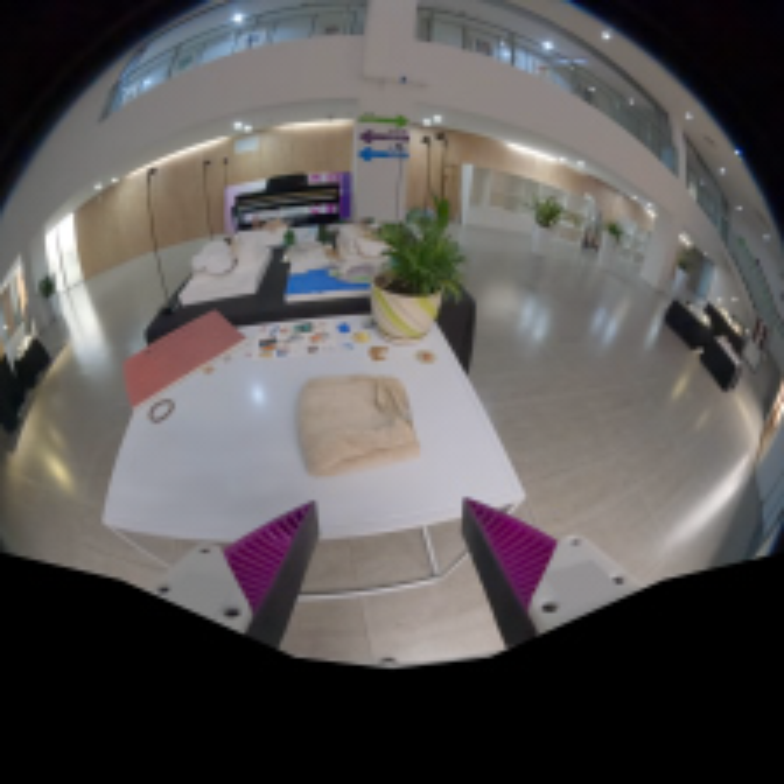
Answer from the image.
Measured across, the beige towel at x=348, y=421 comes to 20.7 centimeters.
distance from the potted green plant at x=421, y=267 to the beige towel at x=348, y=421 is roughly 36.3 centimeters
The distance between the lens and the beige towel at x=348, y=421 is 55.7 centimeters.
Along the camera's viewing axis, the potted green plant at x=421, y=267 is 63.0 centimeters out.
